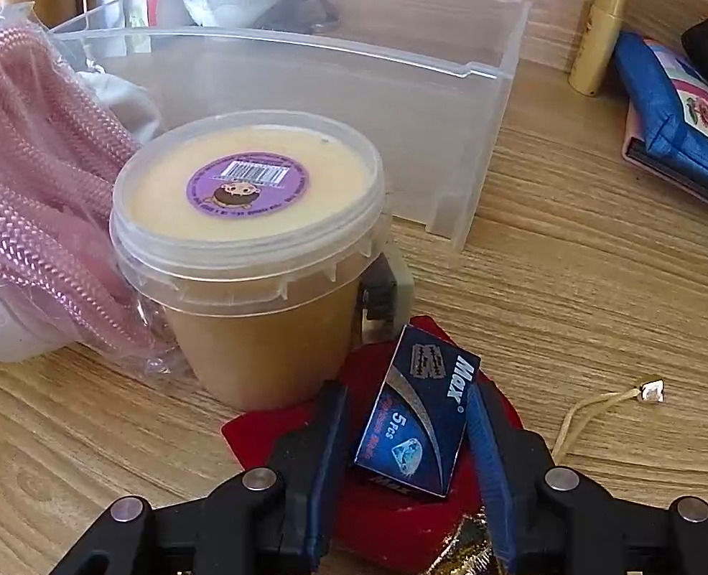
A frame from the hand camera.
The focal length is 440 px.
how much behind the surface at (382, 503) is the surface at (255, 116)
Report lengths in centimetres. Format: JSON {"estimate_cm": 2.3}
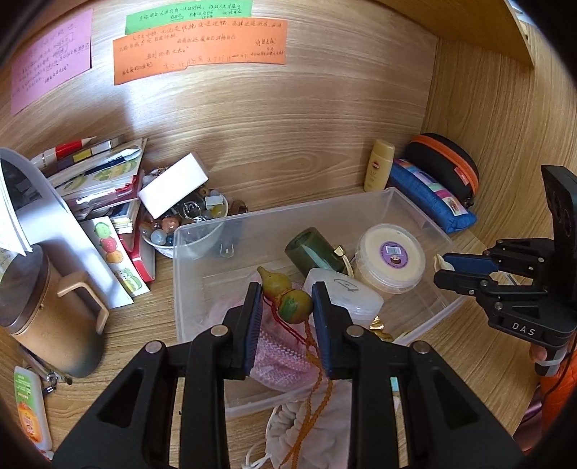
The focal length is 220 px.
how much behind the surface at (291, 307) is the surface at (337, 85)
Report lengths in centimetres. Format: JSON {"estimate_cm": 15.7}
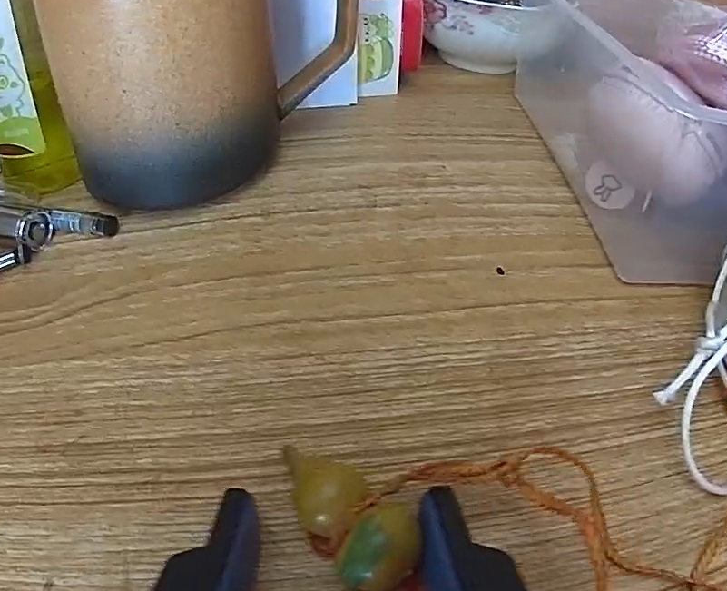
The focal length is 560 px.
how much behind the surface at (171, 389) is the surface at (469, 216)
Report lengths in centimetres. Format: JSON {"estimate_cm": 5.9}
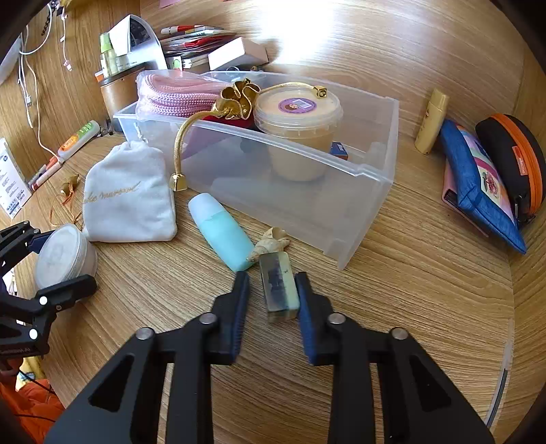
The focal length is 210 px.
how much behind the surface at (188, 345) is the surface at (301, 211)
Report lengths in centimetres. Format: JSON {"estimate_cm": 6.1}
